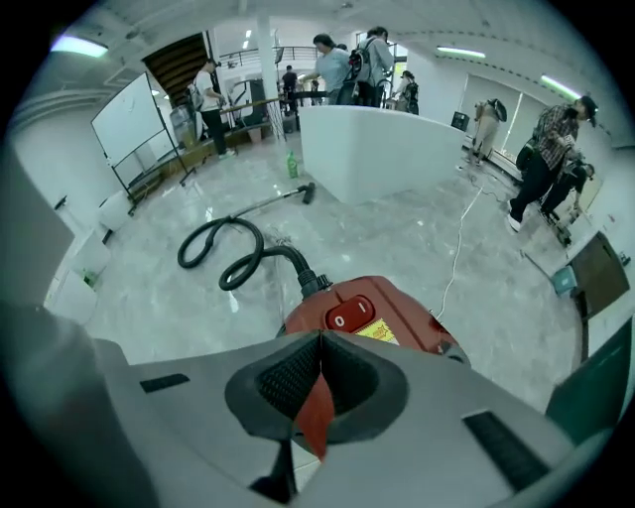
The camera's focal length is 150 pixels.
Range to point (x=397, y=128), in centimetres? 65.8 centimeters.
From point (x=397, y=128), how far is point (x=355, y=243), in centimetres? 73.5 centimeters.
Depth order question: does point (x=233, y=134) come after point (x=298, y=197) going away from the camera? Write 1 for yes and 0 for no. 1
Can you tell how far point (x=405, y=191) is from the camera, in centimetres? 110.3 centimeters.
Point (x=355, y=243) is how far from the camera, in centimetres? 80.1 centimeters.
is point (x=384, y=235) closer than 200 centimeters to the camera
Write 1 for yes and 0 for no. 1
